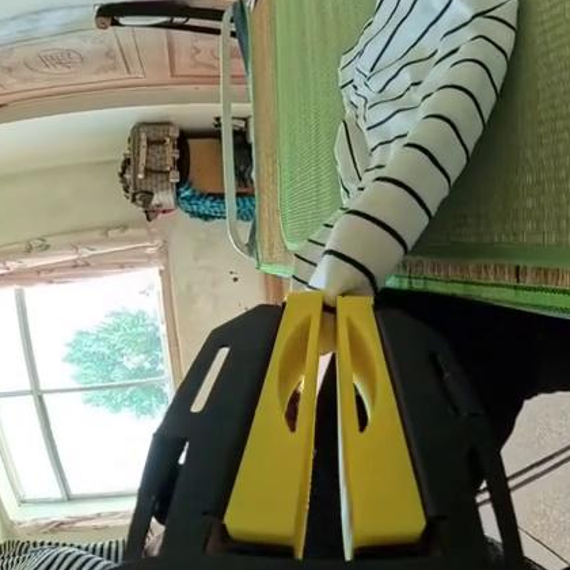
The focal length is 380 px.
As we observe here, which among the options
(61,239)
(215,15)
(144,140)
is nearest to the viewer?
(215,15)

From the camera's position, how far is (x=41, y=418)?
308.2cm

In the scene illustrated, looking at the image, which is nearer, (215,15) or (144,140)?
(215,15)

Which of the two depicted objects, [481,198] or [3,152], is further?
[3,152]

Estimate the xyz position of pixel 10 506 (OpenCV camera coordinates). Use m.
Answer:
(-2.890, 2.183, 2.906)

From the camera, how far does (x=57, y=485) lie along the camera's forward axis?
319.5 cm

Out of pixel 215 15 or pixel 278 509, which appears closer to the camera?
pixel 278 509

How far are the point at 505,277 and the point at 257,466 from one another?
22.6 centimetres

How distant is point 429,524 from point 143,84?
7.764 ft

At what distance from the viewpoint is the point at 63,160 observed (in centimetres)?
270.6

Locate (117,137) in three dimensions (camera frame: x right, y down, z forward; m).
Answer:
(-1.198, -1.043, 2.464)

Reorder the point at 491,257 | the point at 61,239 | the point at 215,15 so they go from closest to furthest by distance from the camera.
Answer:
the point at 491,257
the point at 215,15
the point at 61,239

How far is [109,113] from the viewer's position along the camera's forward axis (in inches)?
80.61

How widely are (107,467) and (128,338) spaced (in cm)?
137.2

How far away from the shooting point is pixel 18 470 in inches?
121.51

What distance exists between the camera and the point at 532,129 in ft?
0.623

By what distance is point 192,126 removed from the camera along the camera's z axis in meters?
2.410

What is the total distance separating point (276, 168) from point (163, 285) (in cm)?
242.0

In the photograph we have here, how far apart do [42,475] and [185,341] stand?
219.0 centimetres

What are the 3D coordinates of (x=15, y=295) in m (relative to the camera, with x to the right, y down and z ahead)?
(-2.404, 0.057, 2.923)

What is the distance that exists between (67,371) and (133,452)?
99.9 cm

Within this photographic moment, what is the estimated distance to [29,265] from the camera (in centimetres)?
278.3

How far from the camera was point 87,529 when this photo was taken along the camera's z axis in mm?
2899
